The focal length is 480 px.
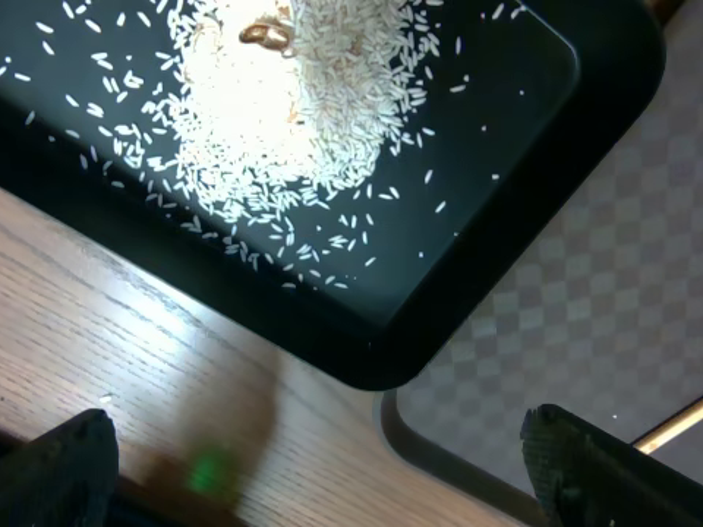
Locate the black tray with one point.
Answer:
(533, 147)

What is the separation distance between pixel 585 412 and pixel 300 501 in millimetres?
178

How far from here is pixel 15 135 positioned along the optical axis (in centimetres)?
20.3

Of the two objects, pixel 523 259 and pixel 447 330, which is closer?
pixel 447 330

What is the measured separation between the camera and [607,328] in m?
0.263

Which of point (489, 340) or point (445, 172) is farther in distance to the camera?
point (489, 340)

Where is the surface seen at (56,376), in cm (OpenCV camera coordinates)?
(-16.4, 6.3, 25.2)

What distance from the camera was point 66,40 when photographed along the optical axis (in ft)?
0.635

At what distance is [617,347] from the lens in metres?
0.268

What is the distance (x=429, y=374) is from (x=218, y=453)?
0.437ft

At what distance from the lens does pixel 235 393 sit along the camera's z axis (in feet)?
0.865

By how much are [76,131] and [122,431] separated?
0.558ft

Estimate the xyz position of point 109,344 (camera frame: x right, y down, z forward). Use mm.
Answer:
(-131, 44, 247)

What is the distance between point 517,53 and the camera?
8.31 inches

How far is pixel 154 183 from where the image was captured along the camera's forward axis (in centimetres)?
21.7

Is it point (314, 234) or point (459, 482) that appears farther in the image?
point (459, 482)

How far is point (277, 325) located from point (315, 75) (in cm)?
11.2

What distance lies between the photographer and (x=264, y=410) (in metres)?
0.270
